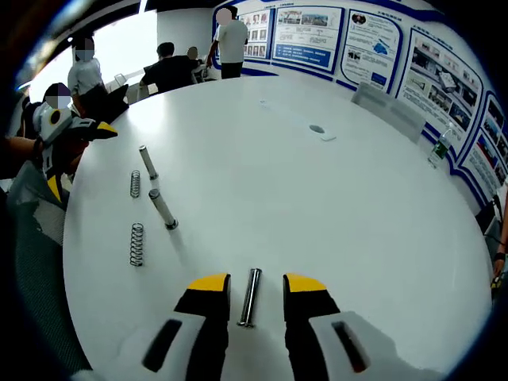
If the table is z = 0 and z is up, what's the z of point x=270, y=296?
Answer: 0 millimetres
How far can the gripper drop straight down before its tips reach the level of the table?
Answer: 32 millimetres
